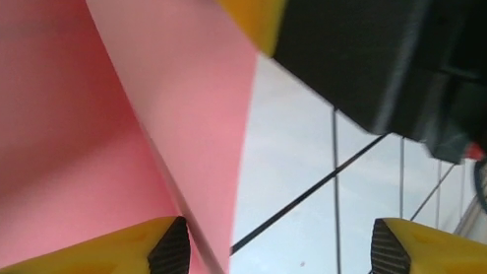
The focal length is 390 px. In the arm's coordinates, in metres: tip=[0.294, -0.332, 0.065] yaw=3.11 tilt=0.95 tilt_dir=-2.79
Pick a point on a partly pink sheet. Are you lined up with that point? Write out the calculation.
Partly pink sheet: at (61, 170)
Going straight down, the gripper lands at: (145, 182)
Gap right in the picture ≈ -0.026 m
Gap up in the picture ≈ 0.011 m
Picture right, in the arm's axes = (cos(yaw), sin(yaw)) = (cos(3.11), sin(3.11)) = (-1.000, 0.032)
Picture up, in the arm's axes = (-sin(yaw), cos(yaw)) = (-0.032, -1.000)
Move = gap right * picture right + gap up * picture up = -0.026 * (-1.000, 0.032) + 0.011 * (-0.032, -1.000) = (0.026, -0.012) m
Goal = tip + move = (0.294, -0.332) + (0.026, -0.012) = (0.320, -0.344) m
Length of the move = sqrt(0.026^2 + (-0.012)^2) = 0.029 m
Lined up (within 0.02 m)? 0.029 >= 0.02, so no
